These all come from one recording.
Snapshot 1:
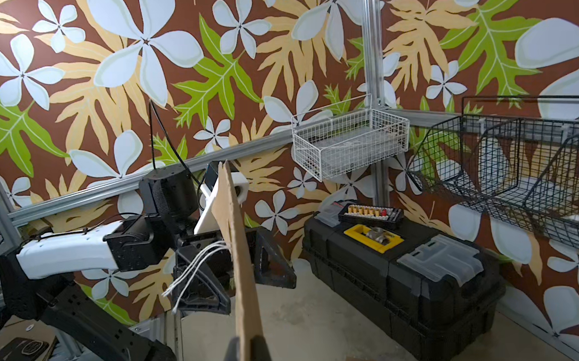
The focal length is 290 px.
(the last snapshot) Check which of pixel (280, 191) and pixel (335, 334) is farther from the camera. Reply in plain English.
Looking at pixel (280, 191) and pixel (335, 334), the one further back is pixel (280, 191).

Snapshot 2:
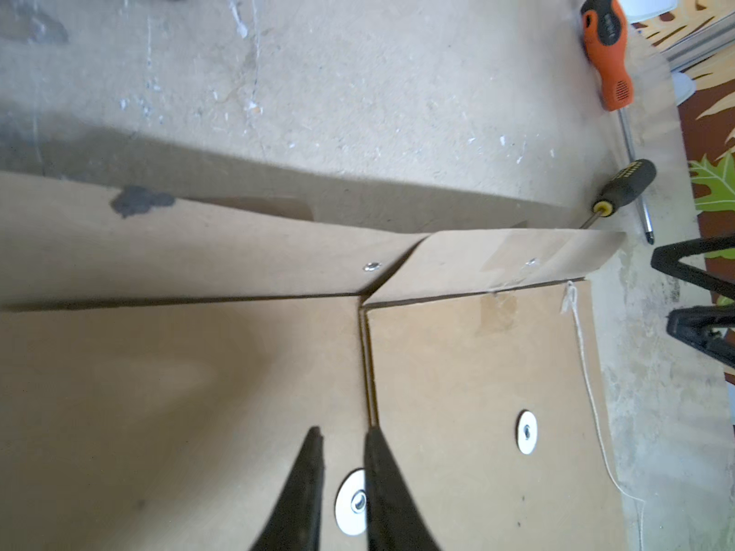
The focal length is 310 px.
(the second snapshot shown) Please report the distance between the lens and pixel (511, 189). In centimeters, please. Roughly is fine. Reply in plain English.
The distance between the camera and pixel (511, 189) comes out to 24 cm.

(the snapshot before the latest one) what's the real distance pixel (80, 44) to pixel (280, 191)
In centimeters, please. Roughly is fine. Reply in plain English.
Measured point to point, pixel (80, 44) and pixel (280, 191) are 61 cm apart.

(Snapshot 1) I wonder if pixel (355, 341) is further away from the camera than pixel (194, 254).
Yes

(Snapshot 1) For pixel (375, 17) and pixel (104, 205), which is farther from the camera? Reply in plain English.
Of the two, pixel (375, 17) and pixel (104, 205), the farther is pixel (375, 17).

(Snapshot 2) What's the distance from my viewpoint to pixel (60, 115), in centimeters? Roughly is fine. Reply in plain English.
The camera is separated from pixel (60, 115) by 10 cm.

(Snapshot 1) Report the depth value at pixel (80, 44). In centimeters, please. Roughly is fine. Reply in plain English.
The camera is separated from pixel (80, 44) by 57 cm.

